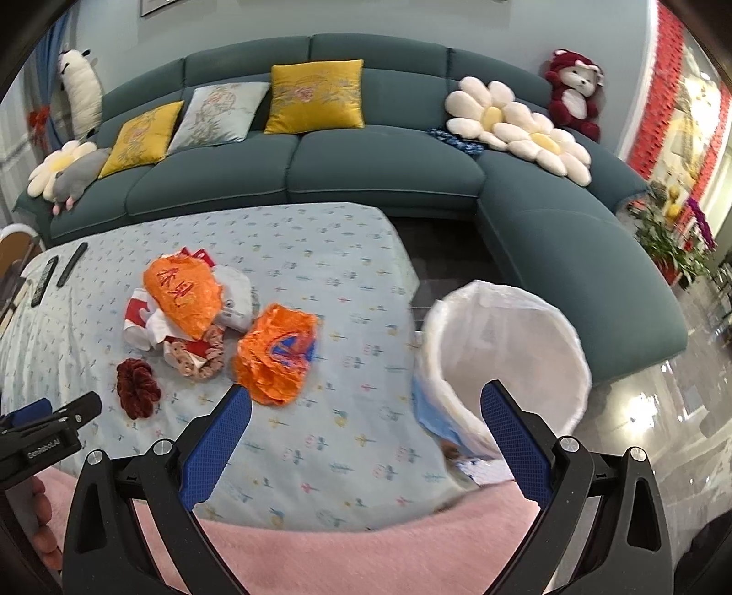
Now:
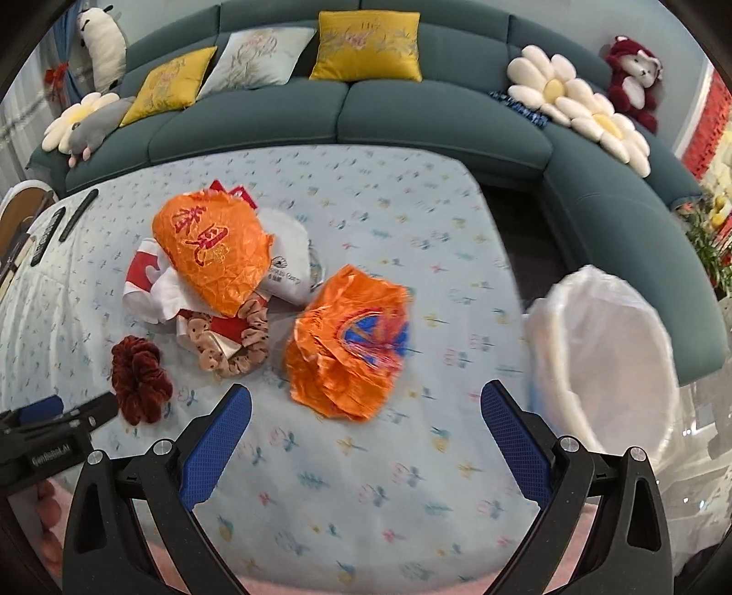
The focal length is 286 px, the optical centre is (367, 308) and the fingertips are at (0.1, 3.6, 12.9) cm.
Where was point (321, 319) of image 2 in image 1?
[257, 340]
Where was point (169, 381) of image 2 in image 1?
[158, 387]
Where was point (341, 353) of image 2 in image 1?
[266, 359]
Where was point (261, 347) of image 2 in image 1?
[219, 359]
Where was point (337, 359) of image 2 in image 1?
[263, 362]
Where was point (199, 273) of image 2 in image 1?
[177, 312]
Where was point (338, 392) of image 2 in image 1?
[267, 386]
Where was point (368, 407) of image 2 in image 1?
[288, 395]
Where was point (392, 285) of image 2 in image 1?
[306, 314]
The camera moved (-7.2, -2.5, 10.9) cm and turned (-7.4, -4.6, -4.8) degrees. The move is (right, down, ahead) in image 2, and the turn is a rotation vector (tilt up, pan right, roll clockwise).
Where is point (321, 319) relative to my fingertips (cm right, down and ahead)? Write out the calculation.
Match in image 1: (257, 340)
Lens distortion: too large to triangulate
Depth by eye ~ 23.6 cm
Right of the camera = (x - centre x) * depth / focal length = (321 - 367) * 23.6 / 286 = -3.8 cm
Down from the camera = (y - centre y) * depth / focal length = (319 - 308) * 23.6 / 286 = 0.9 cm
Offset = (right, down, depth) - fingertips = (-3.8, 0.9, 23.6) - (0.1, 3.6, 12.9) = (-3.9, -2.7, 10.7) cm
Between the fingers? no
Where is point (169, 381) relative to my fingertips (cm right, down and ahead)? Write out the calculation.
Match in image 1: (158, 387)
Lens distortion: too large to triangulate
Depth by eye ~ 20.5 cm
Right of the camera ~ -17.9 cm
Down from the camera ~ 6.6 cm
Offset = (right, down, depth) - fingertips = (-17.9, 6.6, 20.5) - (0.1, 3.6, 12.9) = (-18.0, 3.0, 7.6) cm
Between the fingers? no
